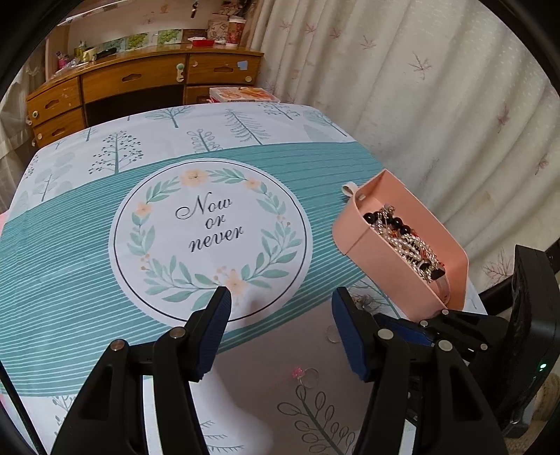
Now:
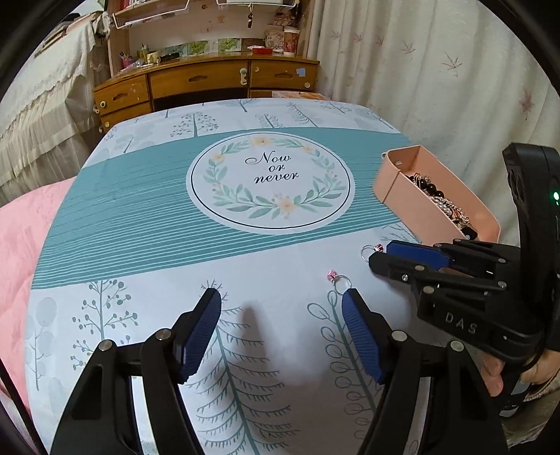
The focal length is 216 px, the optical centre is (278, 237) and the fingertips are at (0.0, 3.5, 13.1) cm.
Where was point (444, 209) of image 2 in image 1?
[412, 251]
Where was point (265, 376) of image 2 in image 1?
out of view
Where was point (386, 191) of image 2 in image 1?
[351, 245]
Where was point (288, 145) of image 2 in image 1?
[227, 180]
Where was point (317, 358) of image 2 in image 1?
[295, 447]
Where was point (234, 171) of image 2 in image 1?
[163, 233]
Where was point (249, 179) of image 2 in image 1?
[183, 245]
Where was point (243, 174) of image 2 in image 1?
[175, 237]
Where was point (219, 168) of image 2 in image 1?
[146, 228]
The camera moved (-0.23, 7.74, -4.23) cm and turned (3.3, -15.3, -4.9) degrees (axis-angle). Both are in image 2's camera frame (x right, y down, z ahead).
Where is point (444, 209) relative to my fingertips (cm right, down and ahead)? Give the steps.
In image 1: (412, 251)
Lens distortion: too large to triangulate
Depth by eye ≈ 19.3 cm
Right of the camera ≈ 19.1 cm
Down from the camera ≈ -3.2 cm
Offset = (right, down, depth) - fingertips = (19.1, -3.2, 19.3) - (0.0, 3.5, 13.1) = (19.1, -6.7, 6.2) cm
Between the fingers? no
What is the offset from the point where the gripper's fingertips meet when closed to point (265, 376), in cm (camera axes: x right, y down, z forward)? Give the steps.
In image 1: out of view, so can't triangulate
Depth by eye ≈ 11.8 cm
Right of the camera ≈ -0.9 cm
Down from the camera ≈ 9.0 cm
Offset = (right, down, depth) - fingertips = (-0.9, 9.0, 11.8) - (0.0, 3.5, 13.1) = (-0.9, 5.5, -1.3) cm
Between the fingers? no
